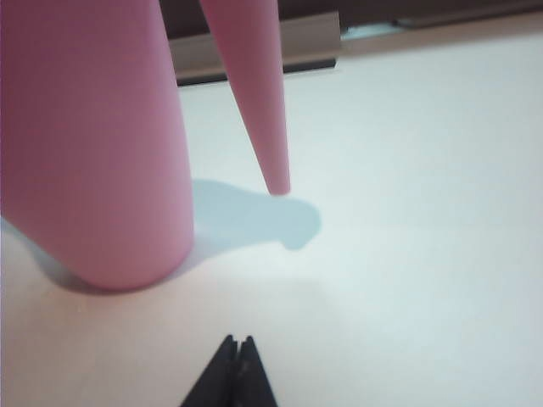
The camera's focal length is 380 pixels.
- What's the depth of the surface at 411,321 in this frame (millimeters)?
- Roughly 190 millimeters from the viewpoint.
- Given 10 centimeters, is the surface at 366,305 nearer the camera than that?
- No.
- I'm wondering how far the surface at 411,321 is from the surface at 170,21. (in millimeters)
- Estimated: 643 millimeters.
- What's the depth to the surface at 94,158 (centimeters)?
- Somewhere near 17.5 centimeters.
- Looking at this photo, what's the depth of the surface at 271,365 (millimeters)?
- 186 millimeters from the camera.
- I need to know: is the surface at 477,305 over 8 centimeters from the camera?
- Yes.
